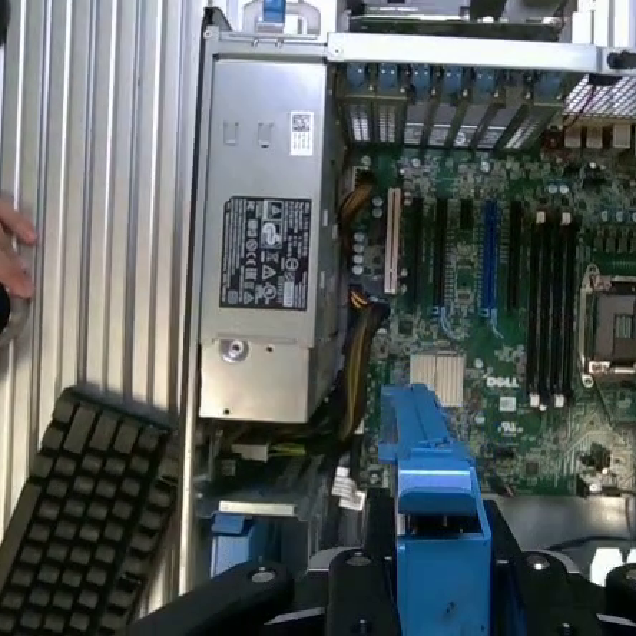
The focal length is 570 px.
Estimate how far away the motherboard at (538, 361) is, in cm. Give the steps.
True size ≈ 29.4 cm
Edge pixels: (536, 492), (544, 141)
Size in pixels = √((544 − 536)² + (492 − 141)²) = 351 px
Distance = focal length × true size ÷ size in pixels = 570 × 29.4 ÷ 351 = 47.7 cm
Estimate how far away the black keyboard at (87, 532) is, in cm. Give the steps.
True size ≈ 12.0 cm
Edge pixels: (18, 505), (154, 558)
Size in pixels = √((154 − 18)² + (558 − 505)²) = 146 px
Distance = focal length × true size ÷ size in pixels = 570 × 12.0 ÷ 146 = 46.8 cm
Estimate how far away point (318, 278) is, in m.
0.329
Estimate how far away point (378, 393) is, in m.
0.469
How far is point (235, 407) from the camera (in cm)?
32.4
